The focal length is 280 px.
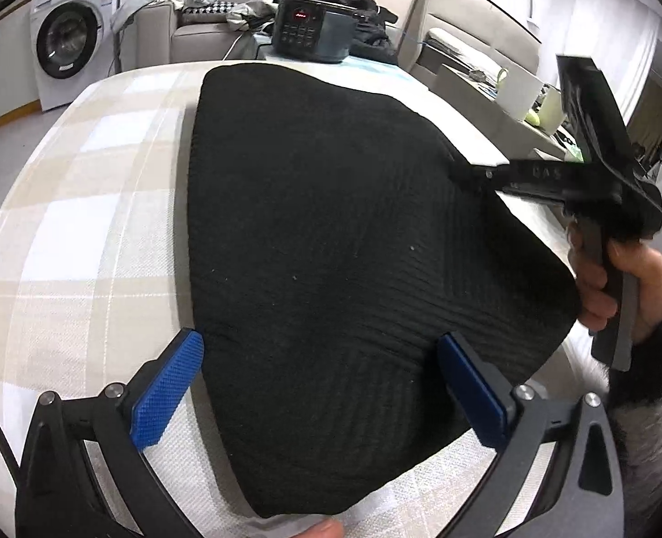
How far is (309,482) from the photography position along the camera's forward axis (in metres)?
0.091

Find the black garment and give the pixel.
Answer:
[336, 237]

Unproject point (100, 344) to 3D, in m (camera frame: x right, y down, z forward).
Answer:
(-0.143, 0.050, 0.128)

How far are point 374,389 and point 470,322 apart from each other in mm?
81

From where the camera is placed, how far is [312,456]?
0.327 ft

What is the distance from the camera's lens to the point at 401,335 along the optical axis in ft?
0.473

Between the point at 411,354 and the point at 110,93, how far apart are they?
55.7 centimetres

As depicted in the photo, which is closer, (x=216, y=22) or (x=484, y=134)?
(x=484, y=134)

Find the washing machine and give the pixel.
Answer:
(69,41)

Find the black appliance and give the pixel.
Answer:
[314, 30]

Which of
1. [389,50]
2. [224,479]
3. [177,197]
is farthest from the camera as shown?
[389,50]

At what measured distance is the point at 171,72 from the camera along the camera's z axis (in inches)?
14.32

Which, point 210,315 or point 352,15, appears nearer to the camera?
point 210,315

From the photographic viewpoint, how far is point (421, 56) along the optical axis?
208.0 cm

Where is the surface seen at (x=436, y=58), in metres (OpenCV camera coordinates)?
(1.004, -1.917, 1.926)

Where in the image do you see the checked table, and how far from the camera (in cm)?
[99, 192], 18.8 cm

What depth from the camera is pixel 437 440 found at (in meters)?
0.115

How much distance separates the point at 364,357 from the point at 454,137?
433 mm

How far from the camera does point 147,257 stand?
0.170 metres

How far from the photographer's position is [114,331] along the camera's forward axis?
0.136 metres

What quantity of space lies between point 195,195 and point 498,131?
2.518 feet
